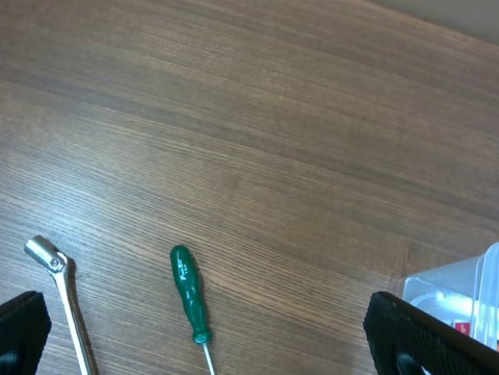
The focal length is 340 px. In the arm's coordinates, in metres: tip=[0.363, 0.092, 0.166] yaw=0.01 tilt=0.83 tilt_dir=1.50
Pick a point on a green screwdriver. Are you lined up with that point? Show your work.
Green screwdriver: pixel (186, 276)
Spot straight below the gripper: (187, 315)
Offset right in the image ≈ -0.002 m
Offset up in the image ≈ 0.027 m
Image right, in the arm's axes = (cos(yaw), sin(yaw)) = (cos(0.01), sin(0.01)) = (1.000, 0.010)
Image up, in the arm's axes = (-sin(yaw), cos(yaw)) = (-0.010, 1.000)
Move = offset right * image right + offset up * image up = -0.002 * (1.000, 0.010) + 0.027 * (-0.010, 1.000) = (-0.002, 0.027) m
New position = tip + move = (0.363, 0.092) + (-0.002, 0.027) = (0.361, 0.119) m
Length of the move = sqrt((-0.002)^2 + 0.027^2) = 0.027 m
Lined up (within 0.02 m)? 0.027 >= 0.02, so no
